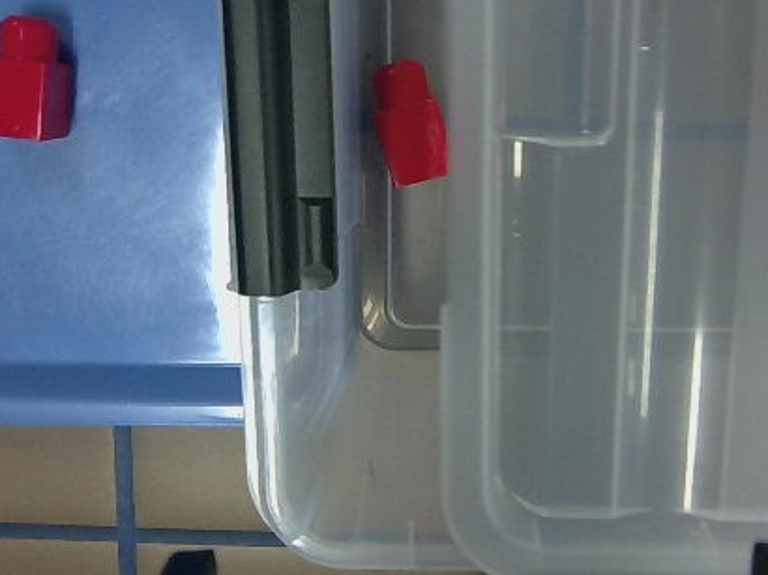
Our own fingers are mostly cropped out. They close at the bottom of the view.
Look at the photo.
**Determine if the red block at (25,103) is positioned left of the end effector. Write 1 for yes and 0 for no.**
1

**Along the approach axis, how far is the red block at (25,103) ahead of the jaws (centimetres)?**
About 26.7 cm

